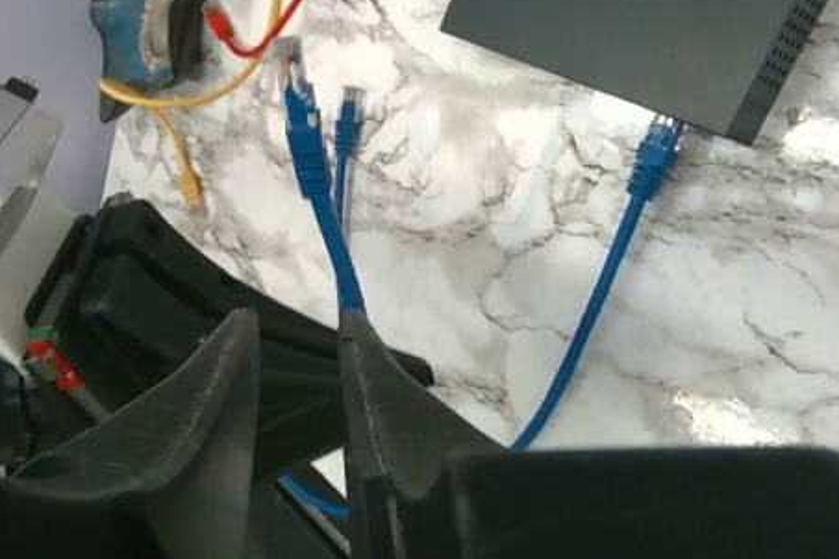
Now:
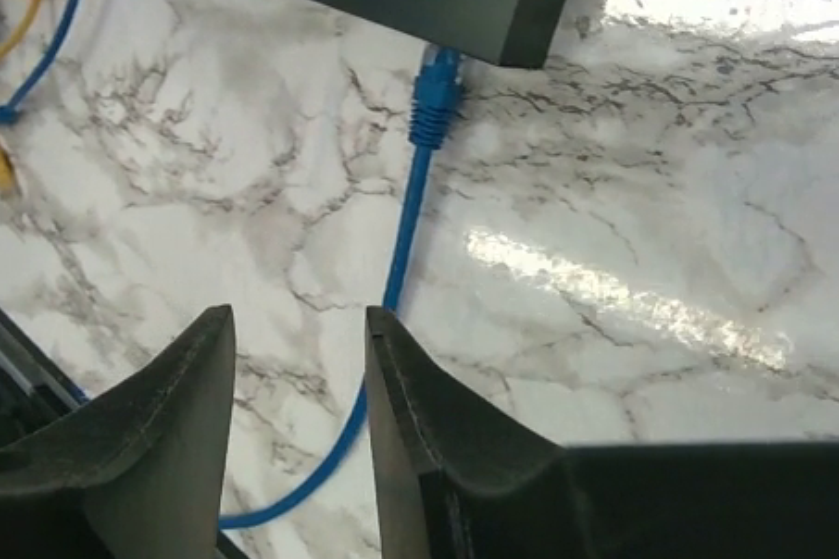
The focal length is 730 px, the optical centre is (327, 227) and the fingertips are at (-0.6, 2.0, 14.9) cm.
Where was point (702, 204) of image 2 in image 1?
out of view
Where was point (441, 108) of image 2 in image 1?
[660, 168]
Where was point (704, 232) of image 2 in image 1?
out of view
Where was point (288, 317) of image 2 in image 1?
[476, 334]
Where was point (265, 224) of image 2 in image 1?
[465, 255]
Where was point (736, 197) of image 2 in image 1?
out of view
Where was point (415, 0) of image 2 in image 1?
[656, 83]
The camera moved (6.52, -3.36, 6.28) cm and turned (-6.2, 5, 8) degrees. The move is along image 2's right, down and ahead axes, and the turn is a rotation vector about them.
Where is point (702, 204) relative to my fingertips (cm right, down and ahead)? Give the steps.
Match in image 1: out of view, so can't triangulate
Depth ≈ 19.2 cm
Right of the camera = (x − centre x) × depth / focal length = (702 − 327) × 19.2 / 730 = 9.9 cm
Down from the camera = (y − centre y) × depth / focal length = (204 − 227) × 19.2 / 730 = -0.6 cm
From the fingertips = (right, down, depth) − fingertips = (9.9, -0.6, 19.2) − (-0.6, 2.0, 14.9) = (10.5, -2.6, 4.3) cm
Would the fingertips close on that exact spot? no
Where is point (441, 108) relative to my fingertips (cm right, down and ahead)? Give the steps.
Match in image 1: (660, 168)
Lens distortion: small
With the camera's turn undone = (660, 168) rotated by (6.2, -5, -8) degrees = (575, 50)
Disparity in x = 575 − 441 = 134 px
Pixels from centre = 575 − 327 = 248 px
Depth = (focal length × move right − pixels from centre × move ahead) / disparity = (730 × 6.52 − 248 × 6.28) / 134 = (4759.6 − 1557.44) / 134 = 3202.16 / 134 = 23.9 cm
Right of the camera = (x − centre x) × depth / focal length = (441 − 327) × 23.9 / 730 = 3.7 cm
Down from the camera = (y − centre y) × depth / focal length = (108 − 227) × 23.9 / 730 = -3.9 cm
From the fingertips = (right, down, depth) − fingertips = (3.7, -3.9, 23.9) − (-0.6, 2.0, 14.9) = (4.3, -5.9, 9.0) cm
Would the fingertips close on that exact spot? no
